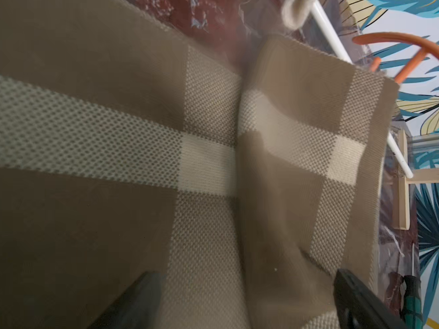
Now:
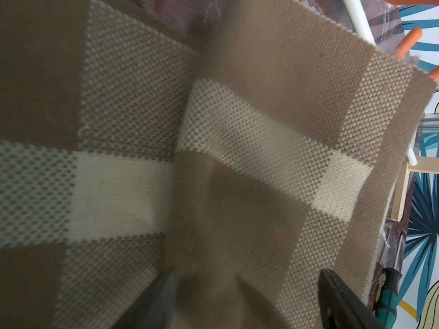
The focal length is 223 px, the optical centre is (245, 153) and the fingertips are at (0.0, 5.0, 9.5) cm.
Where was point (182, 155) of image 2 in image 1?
[242, 137]
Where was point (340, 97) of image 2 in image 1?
[337, 99]
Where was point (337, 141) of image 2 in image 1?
[338, 128]
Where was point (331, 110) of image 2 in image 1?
[332, 108]
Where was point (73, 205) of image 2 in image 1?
[180, 166]
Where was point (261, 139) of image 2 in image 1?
[286, 132]
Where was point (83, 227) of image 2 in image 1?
[186, 181]
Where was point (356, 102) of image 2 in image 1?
[349, 102]
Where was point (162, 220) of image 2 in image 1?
[229, 187]
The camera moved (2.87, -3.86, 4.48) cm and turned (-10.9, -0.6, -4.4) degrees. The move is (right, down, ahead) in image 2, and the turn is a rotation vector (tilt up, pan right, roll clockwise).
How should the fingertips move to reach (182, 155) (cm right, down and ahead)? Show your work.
In image 1: (242, 137)
Lens distortion: small
Without the rotation = (242, 137) rotated by (10.9, 0.6, 4.4) degrees = (247, 93)
Shift in x = 247 - 182 = 65 px
Pixels from centre = 247 - 245 = 2 px
Depth = (focal length · move right - pixels from centre · move ahead) / shift = (223 · 2.87 - 2 · 4.48) / 65 = (640.01 - 8.96) / 65 = 631.05 / 65 = 9.7 cm
Right of the camera = (x - centre x) · depth / focal length = (182 - 245) · 9.7 / 223 = -2.7 cm
Down from the camera = (y - centre y) · depth / focal length = (155 - 153) · 9.7 / 223 = 0.1 cm
From the fingertips = (right, down, depth) - fingertips = (-2.7, 0.1, 9.7) - (0.0, 5.0, 9.5) = (-2.7, -4.9, 0.2) cm
If I closed now, would that point be between the fingertips? no
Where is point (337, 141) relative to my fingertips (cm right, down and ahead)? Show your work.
In image 1: (338, 128)
Lens distortion: small
Without the rotation = (338, 128) rotated by (10.9, 0.6, 4.4) degrees = (348, 91)
Shift in y = 91 - 141 = -50 px
Pixels from centre = 91 - 153 = -62 px
Depth = (focal length · move down - pixels from centre · move ahead) / shift = (223 · (-3.86) - (-62) · 4.48) / (-50) = (-860.78 - (-277.76)) / (-50) = -583.02 / (-50) = 11.7 cm
Right of the camera = (x - centre x) · depth / focal length = (337 - 245) · 11.7 / 223 = 4.8 cm
Down from the camera = (y - centre y) · depth / focal length = (141 - 153) · 11.7 / 223 = -0.6 cm
From the fingertips = (right, down, depth) - fingertips = (4.8, -0.6, 11.7) - (0.0, 5.0, 9.5) = (4.8, -5.6, 2.2) cm
If I closed now, would that point be between the fingertips? no
